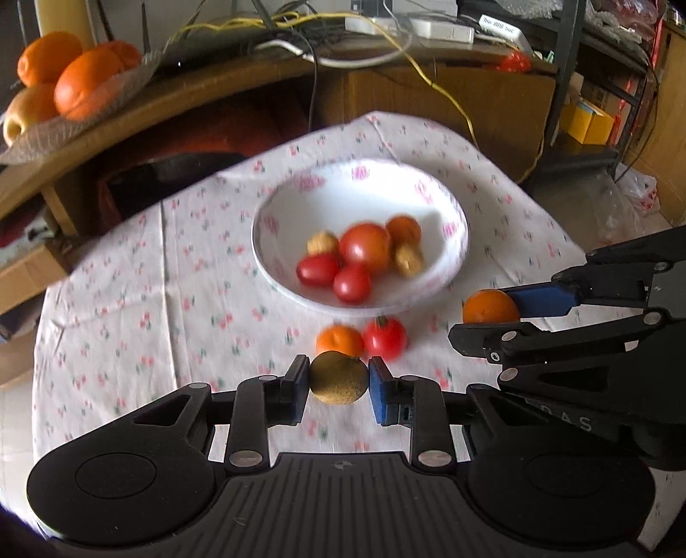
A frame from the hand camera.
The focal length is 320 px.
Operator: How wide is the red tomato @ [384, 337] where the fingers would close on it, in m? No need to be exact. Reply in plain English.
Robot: The red tomato @ [384, 337] is roughly 0.03 m across.
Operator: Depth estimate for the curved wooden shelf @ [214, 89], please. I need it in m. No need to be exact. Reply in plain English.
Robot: The z-distance from the camera to the curved wooden shelf @ [214, 89] is 0.27 m.
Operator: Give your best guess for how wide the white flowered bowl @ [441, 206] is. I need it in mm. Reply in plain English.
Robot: The real-world width of the white flowered bowl @ [441, 206] is close to 176 mm.
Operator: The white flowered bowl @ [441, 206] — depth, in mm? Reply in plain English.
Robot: Measured from the camera, the white flowered bowl @ [441, 206] is 278 mm away.
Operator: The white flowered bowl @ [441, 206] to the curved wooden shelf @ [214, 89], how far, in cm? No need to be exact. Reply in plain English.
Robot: As the crow flies, the white flowered bowl @ [441, 206] to the curved wooden shelf @ [214, 89] is 26 cm.
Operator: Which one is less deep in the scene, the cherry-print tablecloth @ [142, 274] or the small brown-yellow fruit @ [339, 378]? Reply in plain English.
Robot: Checking the cherry-print tablecloth @ [142, 274] against the small brown-yellow fruit @ [339, 378], the one with less depth is the small brown-yellow fruit.
